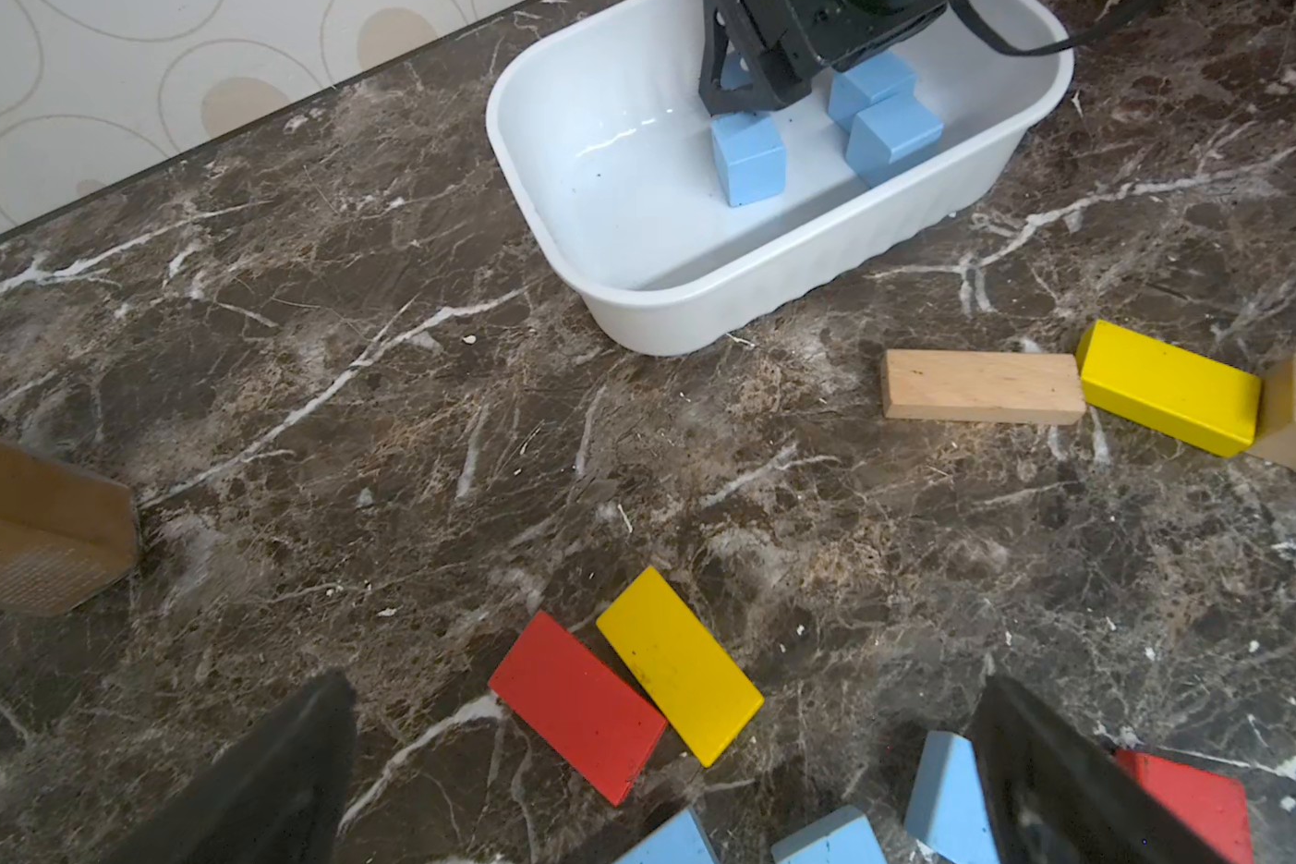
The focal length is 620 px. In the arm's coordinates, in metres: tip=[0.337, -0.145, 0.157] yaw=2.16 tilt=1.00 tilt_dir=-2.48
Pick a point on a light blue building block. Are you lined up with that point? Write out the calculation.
Light blue building block: pixel (945, 813)
Where the gripper would land if lowered straight down: (713, 727)
Error right in the picture ≈ 0.068 m
Error up in the picture ≈ -0.021 m
Picture right, in the arm's axes = (cos(yaw), sin(yaw)) = (cos(2.16), sin(2.16)) = (-0.556, 0.831)
Picture up, in the arm's axes = (-sin(yaw), cos(yaw)) = (-0.831, -0.556)
Move = error right × picture right + error up × picture up = 0.068 × (-0.556, 0.831) + (-0.021) × (-0.831, -0.556) = (-0.020, 0.068) m
Goal = tip + move = (0.337, -0.145) + (-0.020, 0.068) = (0.317, -0.077) m
Distance to move = √((-0.020)² + 0.068²) = 0.071 m
Lined up (within 0.02 m)? 0.071 ≥ 0.02, so no
